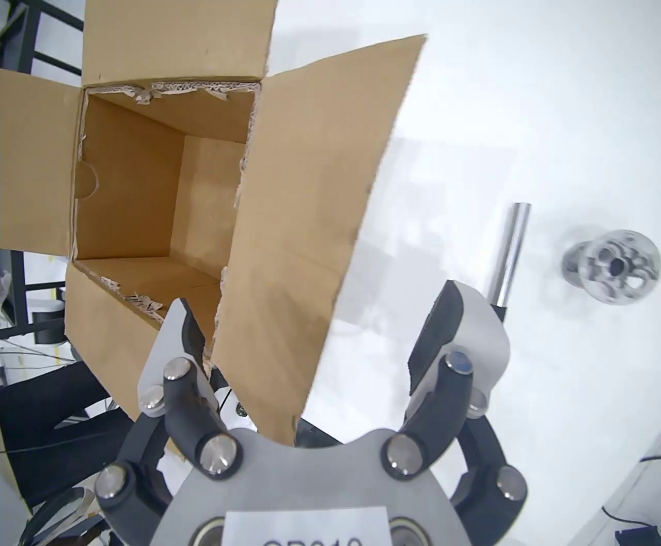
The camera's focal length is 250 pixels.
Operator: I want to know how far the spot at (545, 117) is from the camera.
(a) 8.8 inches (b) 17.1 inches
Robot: a
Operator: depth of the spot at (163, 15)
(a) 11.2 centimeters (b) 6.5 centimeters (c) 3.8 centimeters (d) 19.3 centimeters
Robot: d
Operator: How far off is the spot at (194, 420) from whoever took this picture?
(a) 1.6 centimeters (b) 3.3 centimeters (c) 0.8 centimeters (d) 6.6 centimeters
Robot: d
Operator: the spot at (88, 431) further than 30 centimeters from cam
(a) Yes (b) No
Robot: a
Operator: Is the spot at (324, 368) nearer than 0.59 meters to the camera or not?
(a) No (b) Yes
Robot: b
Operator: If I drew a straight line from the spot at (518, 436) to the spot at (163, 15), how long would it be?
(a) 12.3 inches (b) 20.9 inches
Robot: b
